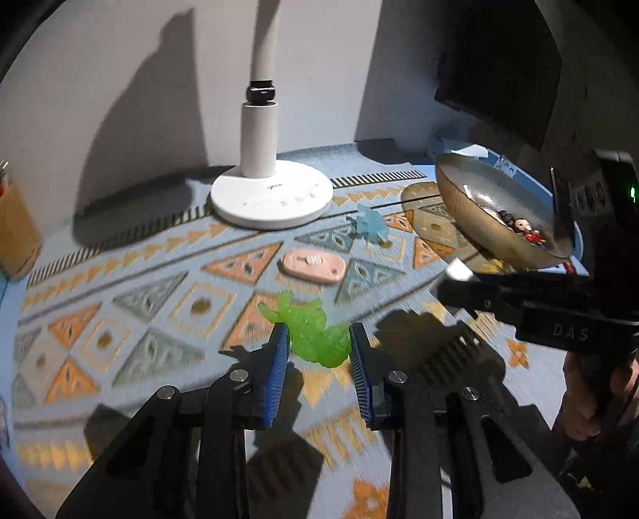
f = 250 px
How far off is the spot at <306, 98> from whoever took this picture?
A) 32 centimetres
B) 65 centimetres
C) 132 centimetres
A
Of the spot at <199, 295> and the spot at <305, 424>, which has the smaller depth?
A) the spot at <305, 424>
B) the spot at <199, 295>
A
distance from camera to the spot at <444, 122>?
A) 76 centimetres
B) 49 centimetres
B
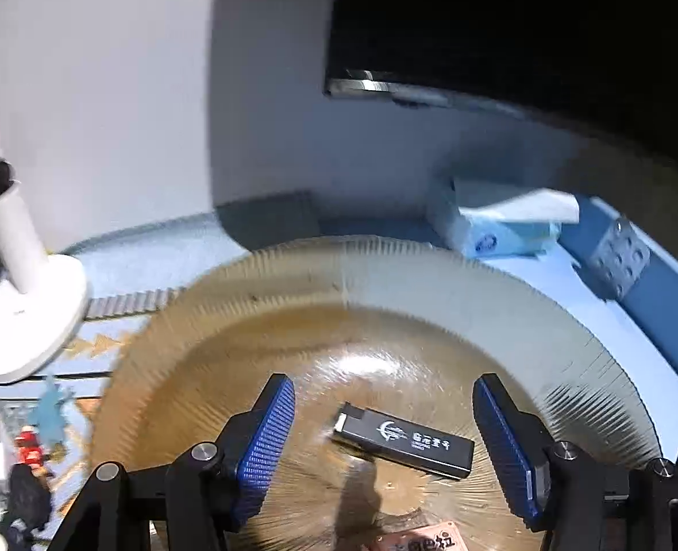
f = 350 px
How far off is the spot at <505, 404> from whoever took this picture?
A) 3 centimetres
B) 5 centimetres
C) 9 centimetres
C
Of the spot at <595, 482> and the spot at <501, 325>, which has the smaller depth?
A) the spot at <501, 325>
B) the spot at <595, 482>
B
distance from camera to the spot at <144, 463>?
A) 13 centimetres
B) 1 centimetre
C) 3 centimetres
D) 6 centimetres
A
